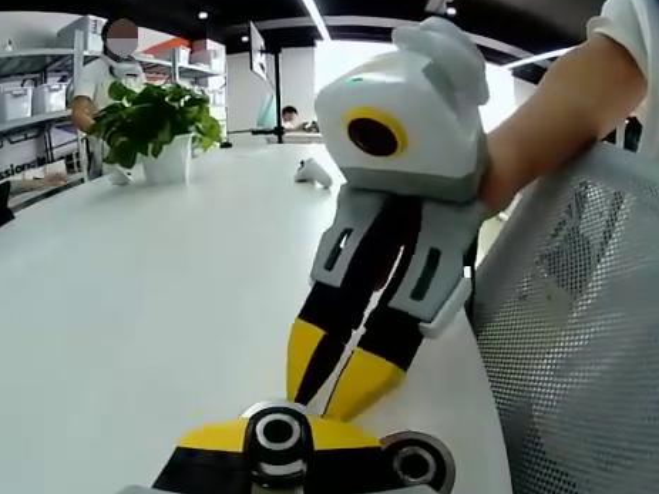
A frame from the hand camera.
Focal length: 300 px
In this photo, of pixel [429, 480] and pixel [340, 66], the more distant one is pixel [340, 66].
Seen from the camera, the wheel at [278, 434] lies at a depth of 0.116 meters.
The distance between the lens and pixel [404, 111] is 0.106 meters.
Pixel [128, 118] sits 0.568 meters from the camera.
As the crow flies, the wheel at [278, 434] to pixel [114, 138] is 0.791 meters.
